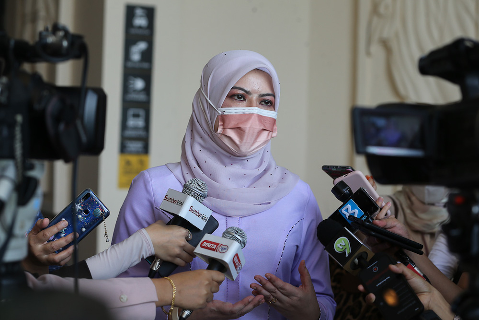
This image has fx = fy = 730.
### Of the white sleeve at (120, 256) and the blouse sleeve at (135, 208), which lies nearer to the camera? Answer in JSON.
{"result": "white sleeve"}

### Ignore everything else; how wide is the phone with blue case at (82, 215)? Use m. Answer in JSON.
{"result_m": 0.07}

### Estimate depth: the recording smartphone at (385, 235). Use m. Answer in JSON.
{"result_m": 1.45}

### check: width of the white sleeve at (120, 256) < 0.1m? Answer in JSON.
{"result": true}

